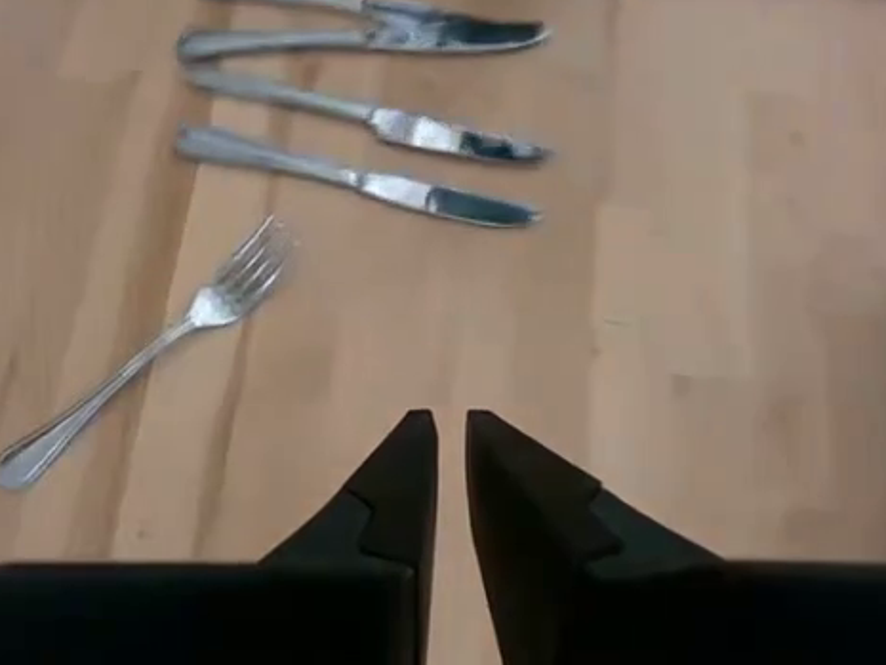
Operator: Could you tell me the side and height adjustment to line the gripper up with the handle near (206, 143) (centimetres)? A rough figure will do. Format: JSON Use signs: + is right and down.
Robot: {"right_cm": -12, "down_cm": -3}
Operator: Could you tell me the side and height adjustment to line the gripper up with the blade near (410, 130) (centimetres)? A rough figure will do. Format: JSON Positive means right and down.
Robot: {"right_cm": 0, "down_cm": -4}
Operator: Sideways distance, fingertips to the fork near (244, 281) (centimetres)? A rough figure will do. Format: JSON Count right as positive.
Robot: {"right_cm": -9}
